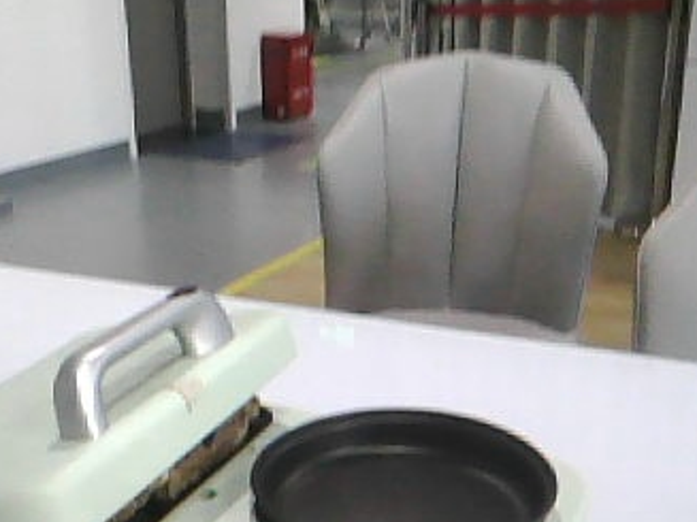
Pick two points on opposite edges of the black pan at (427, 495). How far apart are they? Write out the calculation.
Physical span ~ 15.5 cm
Edges: (254, 496), (555, 496)
Span in pixels = 555 - 254 = 301 px
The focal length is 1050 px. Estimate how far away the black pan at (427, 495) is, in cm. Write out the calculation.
Depth = focal length * physical span / span in pixels = 1050 * 15.5 / 301 = 54.1 cm
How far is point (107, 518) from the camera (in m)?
0.526
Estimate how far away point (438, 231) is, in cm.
184.6
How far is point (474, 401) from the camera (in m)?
0.829
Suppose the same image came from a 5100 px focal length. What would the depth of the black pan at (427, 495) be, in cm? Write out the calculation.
Depth = focal length * physical span / span in pixels = 5100 * 15.5 / 301 = 262.6 cm
